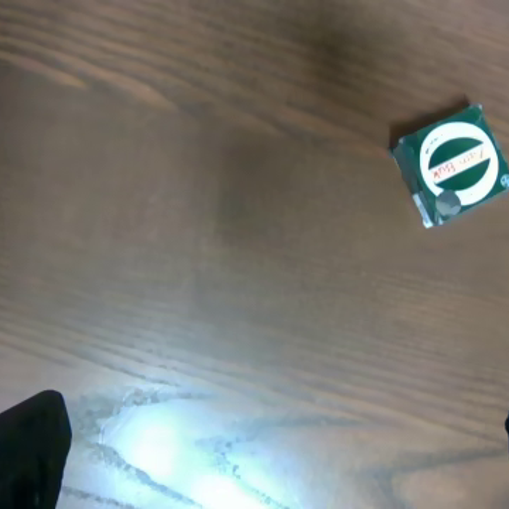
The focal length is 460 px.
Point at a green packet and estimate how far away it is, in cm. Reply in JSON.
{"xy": [448, 157], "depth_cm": 30.6}
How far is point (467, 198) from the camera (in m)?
0.305
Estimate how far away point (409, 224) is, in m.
0.325
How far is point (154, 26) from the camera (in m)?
0.314
